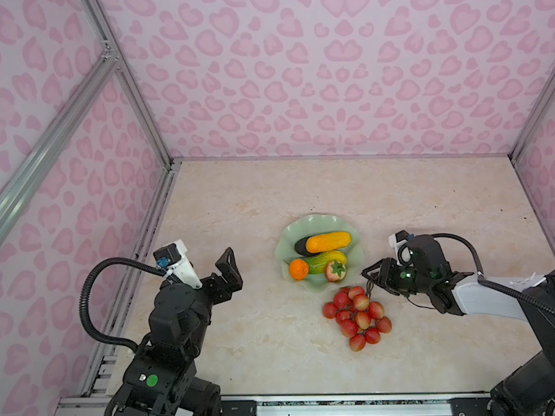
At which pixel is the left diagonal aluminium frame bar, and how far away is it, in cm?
(107, 63), 90.4 cm
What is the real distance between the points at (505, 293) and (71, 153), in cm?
92.2
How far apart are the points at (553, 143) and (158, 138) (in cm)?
122.3
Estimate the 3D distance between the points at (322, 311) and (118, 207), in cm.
62.8
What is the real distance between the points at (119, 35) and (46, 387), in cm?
82.2
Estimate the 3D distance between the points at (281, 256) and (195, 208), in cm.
34.2
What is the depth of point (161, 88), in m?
1.064
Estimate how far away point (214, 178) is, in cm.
119.0
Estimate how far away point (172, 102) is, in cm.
109.5
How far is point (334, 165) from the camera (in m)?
1.211
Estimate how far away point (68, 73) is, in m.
0.811
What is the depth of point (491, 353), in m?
0.835
